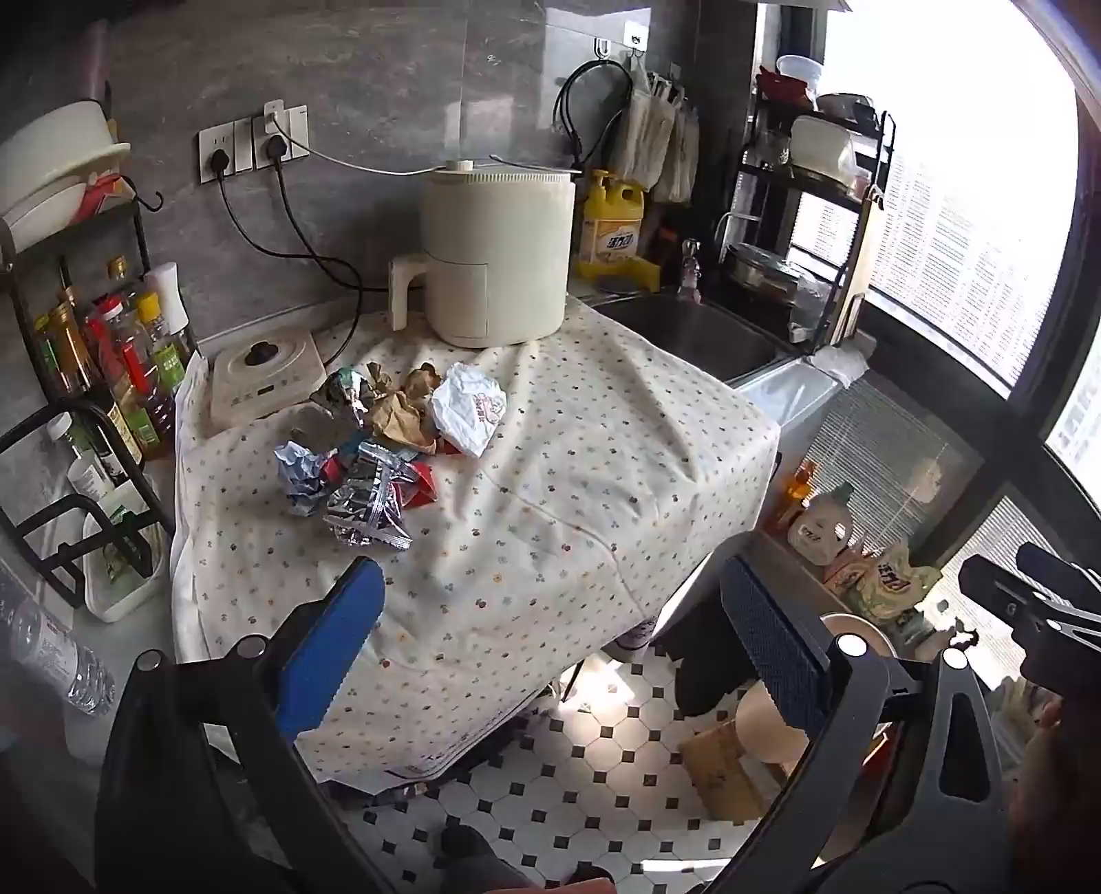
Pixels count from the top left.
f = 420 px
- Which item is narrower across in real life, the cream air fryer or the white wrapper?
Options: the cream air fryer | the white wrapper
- the white wrapper
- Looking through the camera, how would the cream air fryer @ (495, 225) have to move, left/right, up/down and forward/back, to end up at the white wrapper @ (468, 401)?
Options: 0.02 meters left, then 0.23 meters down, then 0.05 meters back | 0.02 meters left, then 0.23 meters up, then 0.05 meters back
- 0.02 meters left, then 0.23 meters down, then 0.05 meters back
